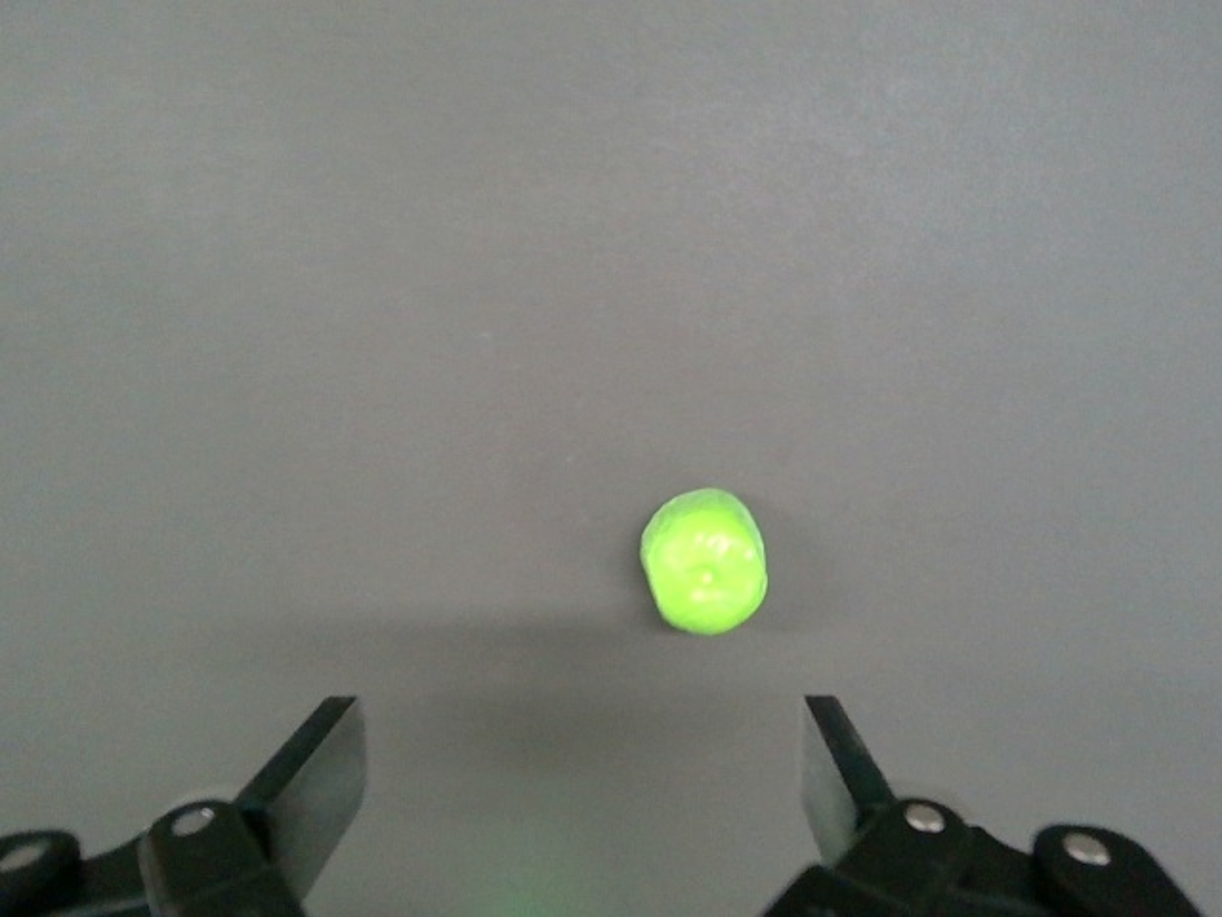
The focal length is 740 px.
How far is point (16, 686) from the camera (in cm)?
47.3
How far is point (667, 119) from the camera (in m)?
0.399
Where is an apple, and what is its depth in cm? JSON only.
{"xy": [707, 558], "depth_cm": 36.3}
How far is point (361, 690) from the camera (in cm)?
45.5
